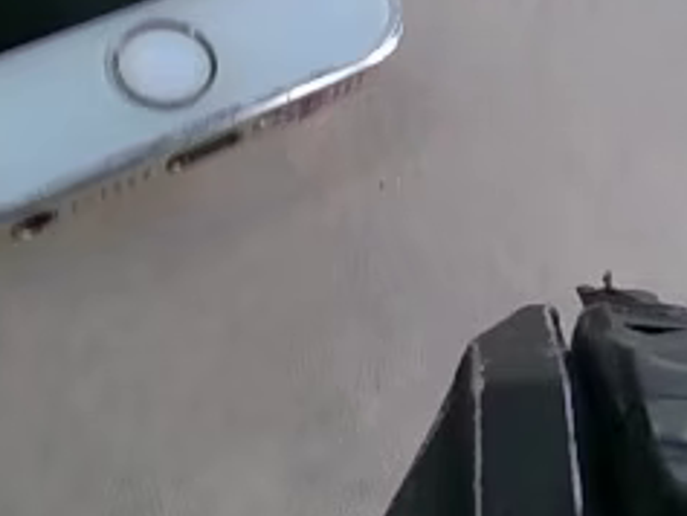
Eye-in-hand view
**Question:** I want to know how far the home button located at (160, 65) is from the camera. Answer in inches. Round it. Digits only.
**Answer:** 5

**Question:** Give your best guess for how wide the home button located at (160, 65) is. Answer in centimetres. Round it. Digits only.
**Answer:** 1

